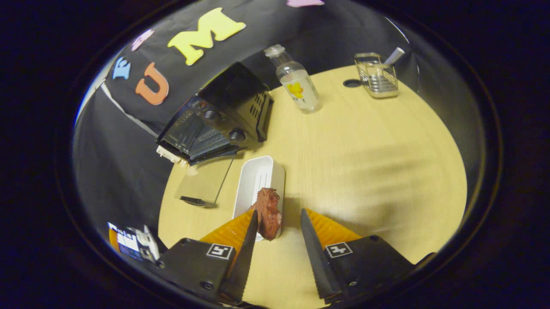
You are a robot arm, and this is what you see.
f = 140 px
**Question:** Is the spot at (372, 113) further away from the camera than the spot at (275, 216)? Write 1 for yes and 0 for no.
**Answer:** 1

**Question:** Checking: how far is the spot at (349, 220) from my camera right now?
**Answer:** Roughly 148 mm

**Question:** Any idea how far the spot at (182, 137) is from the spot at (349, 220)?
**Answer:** Roughly 548 mm

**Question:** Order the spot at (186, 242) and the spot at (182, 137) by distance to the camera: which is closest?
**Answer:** The spot at (186, 242)

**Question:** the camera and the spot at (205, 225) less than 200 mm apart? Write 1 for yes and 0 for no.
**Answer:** 0

